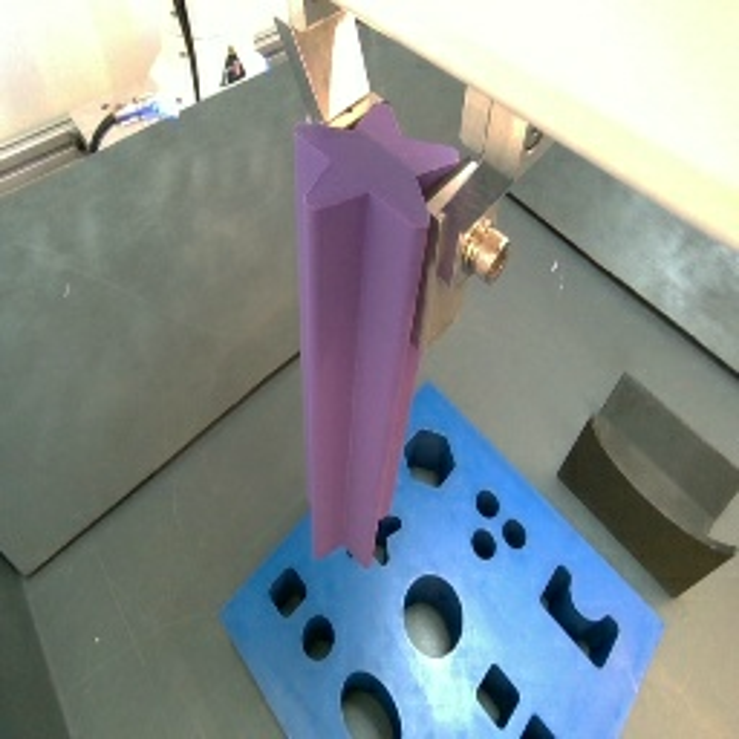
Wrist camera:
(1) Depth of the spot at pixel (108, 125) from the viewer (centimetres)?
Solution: 62.7cm
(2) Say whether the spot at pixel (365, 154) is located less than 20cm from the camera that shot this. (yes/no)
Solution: yes
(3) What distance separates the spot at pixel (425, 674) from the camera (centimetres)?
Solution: 30.3cm
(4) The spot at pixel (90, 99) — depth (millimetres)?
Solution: 683mm
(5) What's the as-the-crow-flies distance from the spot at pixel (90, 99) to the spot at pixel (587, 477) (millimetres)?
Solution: 777mm
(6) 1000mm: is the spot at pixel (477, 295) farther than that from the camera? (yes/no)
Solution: no
